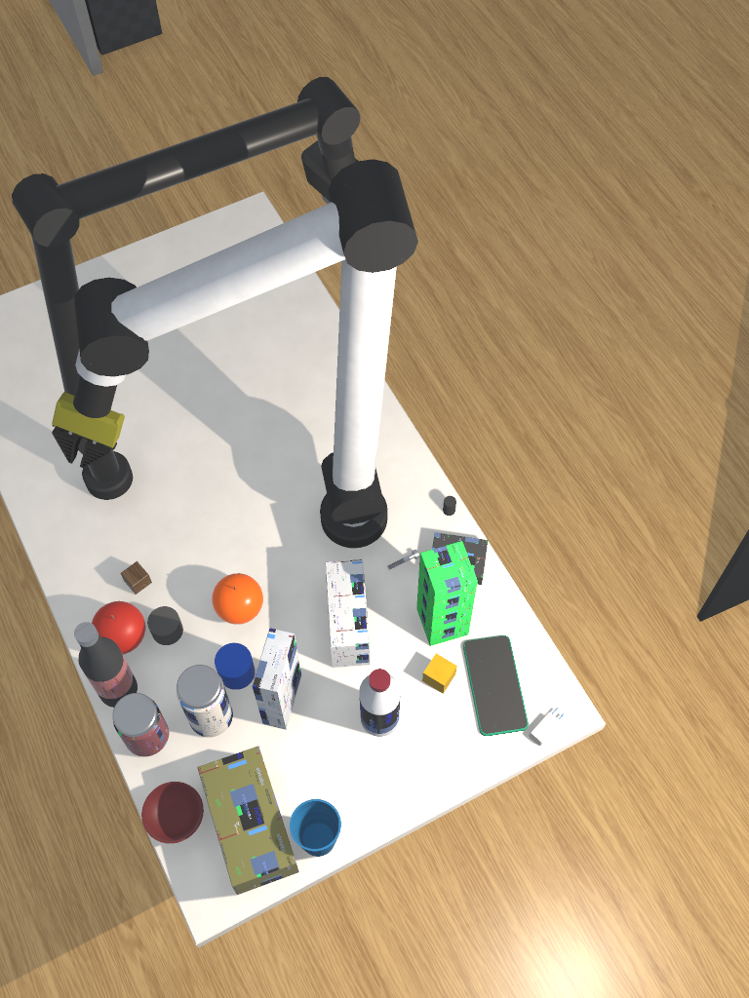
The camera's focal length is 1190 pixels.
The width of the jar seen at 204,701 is 7 centimetres.
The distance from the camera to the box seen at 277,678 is 165 centimetres.
